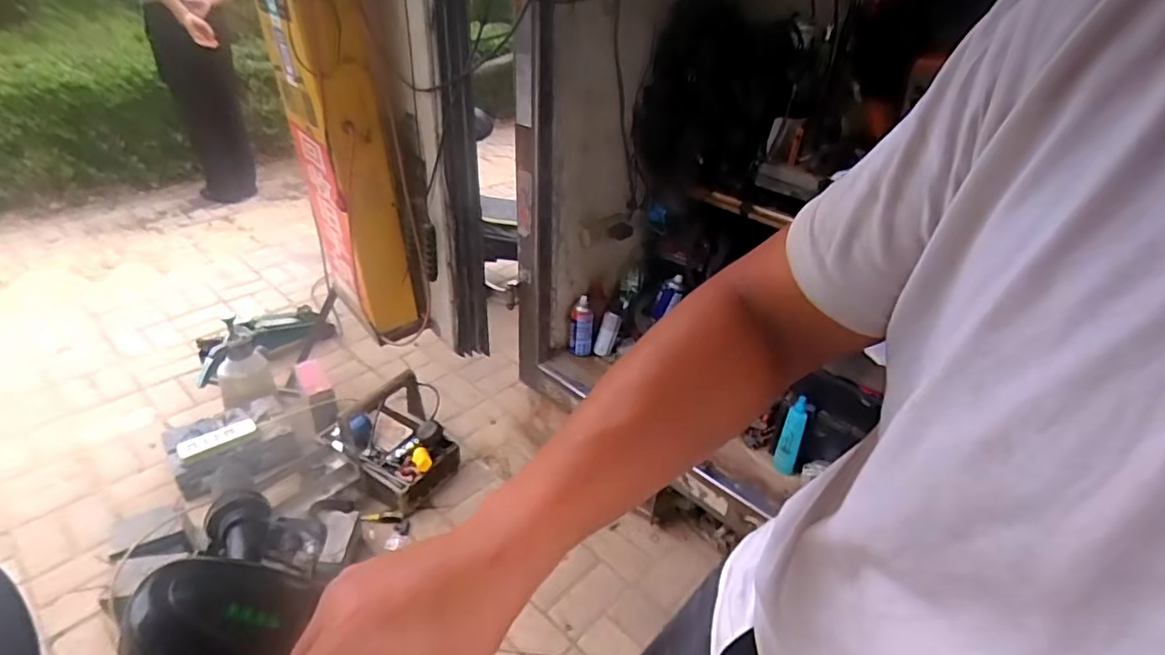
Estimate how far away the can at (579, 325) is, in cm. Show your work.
Opposite edges: (584, 294), (580, 356)
Physical size: about 16.8 cm
Size in the image = sqrt((584 - 580)^2 + (356 - 294)^2) = 62 px
Focal length: about 600 px
Distance from the camera = focal length * physical size / size in the image = 600 * 16.8 / 62 = 162.6 cm
